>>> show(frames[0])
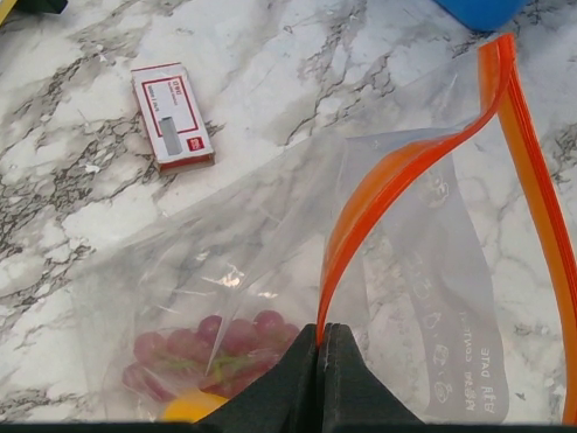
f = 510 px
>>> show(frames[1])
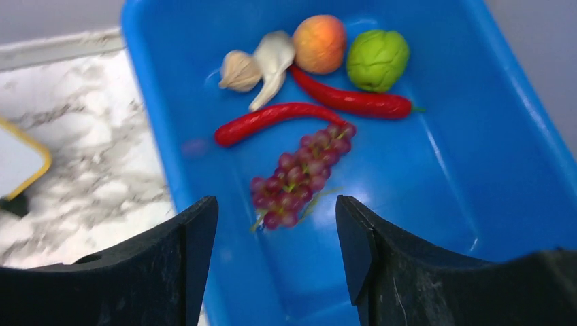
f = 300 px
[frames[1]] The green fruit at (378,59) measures 0.07 metres across.
